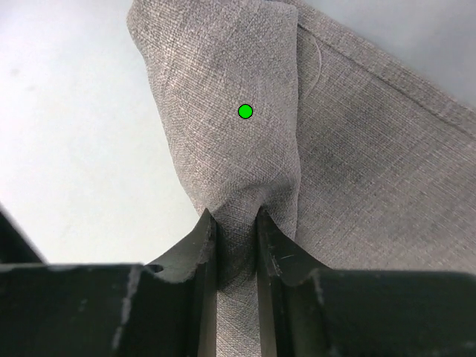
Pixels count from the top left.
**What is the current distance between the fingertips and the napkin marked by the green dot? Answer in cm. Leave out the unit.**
5.5

